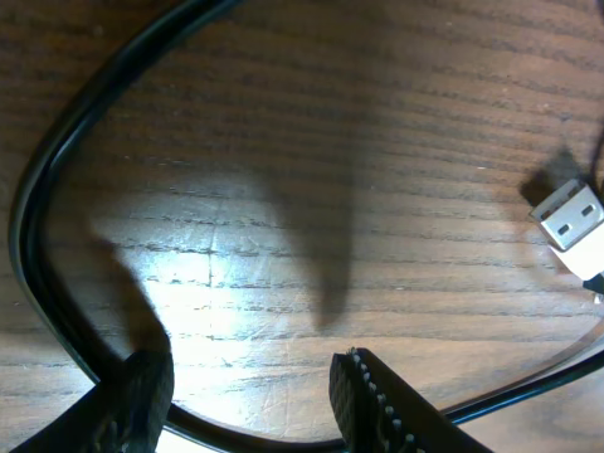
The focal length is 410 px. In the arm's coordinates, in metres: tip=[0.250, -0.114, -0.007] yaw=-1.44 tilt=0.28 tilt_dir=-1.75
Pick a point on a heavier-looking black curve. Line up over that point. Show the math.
Heavier-looking black curve: at (159, 38)
Spot straight below the gripper: (241, 350)
Offset right in the image ≈ -0.013 m
Offset up in the image ≈ 0.071 m
Image right, in the arm's axes = (cos(yaw), sin(yaw)) = (cos(-1.44), sin(-1.44)) = (0.130, -0.991)
Image up, in the arm's axes = (-sin(yaw), cos(yaw)) = (0.991, 0.130)
Move = offset right * image right + offset up * image up = -0.013 * (0.130, -0.991) + 0.071 * (0.991, 0.130) = (0.069, 0.022) m
New position = tip + move = (0.250, -0.114) + (0.069, 0.022) = (0.319, -0.092) m
Length of the move = sqrt(0.069^2 + 0.022^2) = 0.072 m
Lined up to begin with (within 0.02 m)? 0.072 >= 0.02, so no
